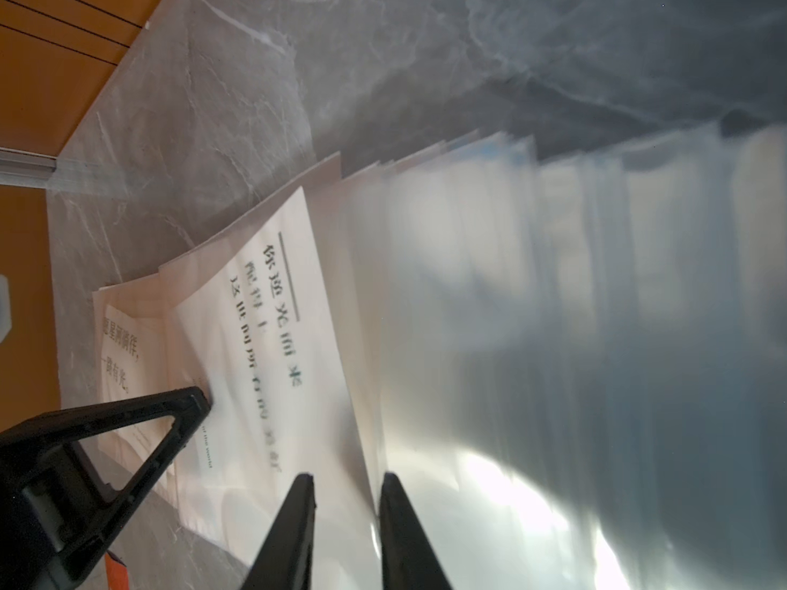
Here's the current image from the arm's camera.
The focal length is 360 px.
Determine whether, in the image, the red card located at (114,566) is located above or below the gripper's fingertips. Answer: below
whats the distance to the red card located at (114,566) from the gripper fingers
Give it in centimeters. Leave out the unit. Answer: 44.9
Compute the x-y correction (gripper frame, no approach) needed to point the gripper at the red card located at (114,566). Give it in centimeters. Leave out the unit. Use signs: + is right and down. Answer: [-25.1, 33.8]
